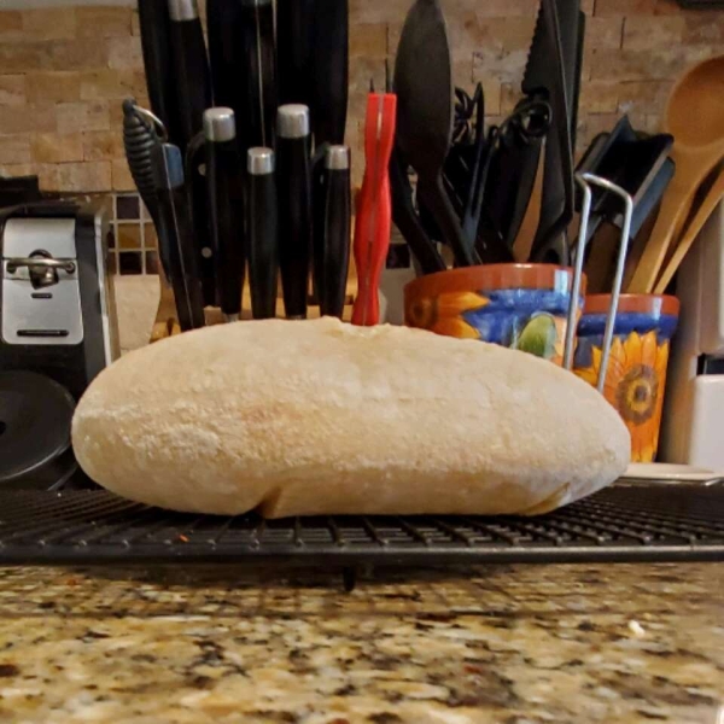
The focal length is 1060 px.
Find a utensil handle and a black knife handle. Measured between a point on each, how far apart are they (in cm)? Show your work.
Utensil handle: at (176, 235), depth ≈ 68.1 cm
Black knife handle: at (293, 206), depth ≈ 69.3 cm
Difference in the image plane ≈ 7.7 cm
Depth difference = 69.3 − 68.1 = 1.2 cm
Total distance = √(difference in the image plane² + depth difference²) = √(7.7² + 1.2²) = 7.8 cm
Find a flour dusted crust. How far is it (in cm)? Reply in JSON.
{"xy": [343, 425], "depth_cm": 52.5}
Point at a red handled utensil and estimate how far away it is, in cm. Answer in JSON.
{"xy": [374, 206], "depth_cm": 69.4}
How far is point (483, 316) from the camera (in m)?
0.702
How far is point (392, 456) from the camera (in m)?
0.524
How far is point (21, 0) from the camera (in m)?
0.872
